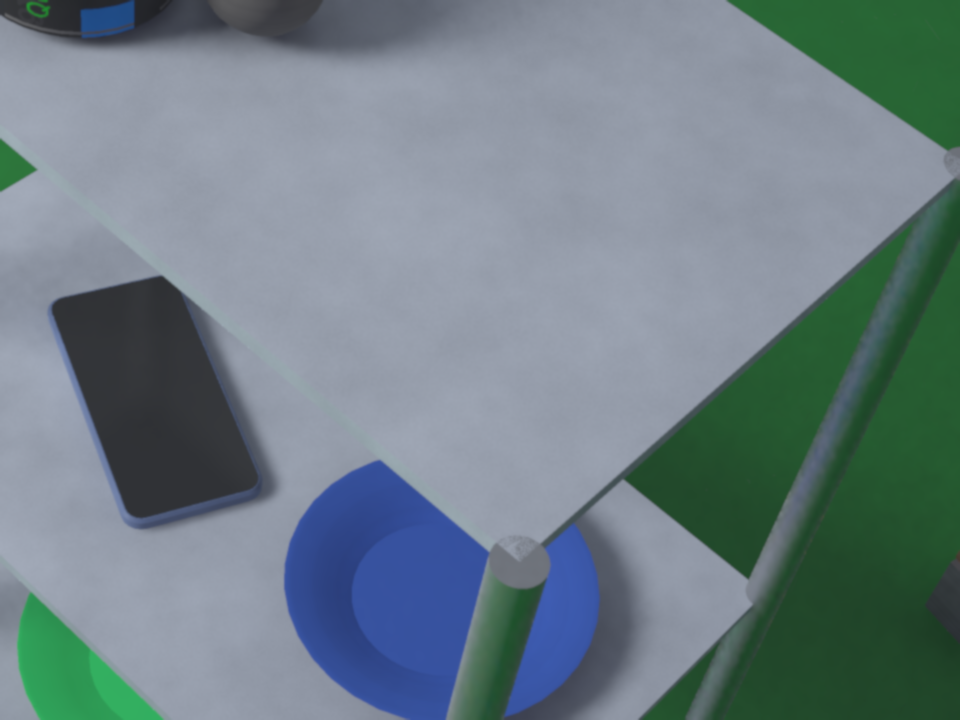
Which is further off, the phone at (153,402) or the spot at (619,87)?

The phone at (153,402).

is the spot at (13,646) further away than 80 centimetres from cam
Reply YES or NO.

YES.

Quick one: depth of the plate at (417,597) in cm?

92.5 centimetres.

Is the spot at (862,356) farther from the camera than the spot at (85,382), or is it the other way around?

The spot at (85,382).

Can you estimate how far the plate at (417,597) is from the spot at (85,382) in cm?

20.0 centimetres.

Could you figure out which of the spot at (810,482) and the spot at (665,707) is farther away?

The spot at (665,707).

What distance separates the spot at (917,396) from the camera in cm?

145.9 centimetres.

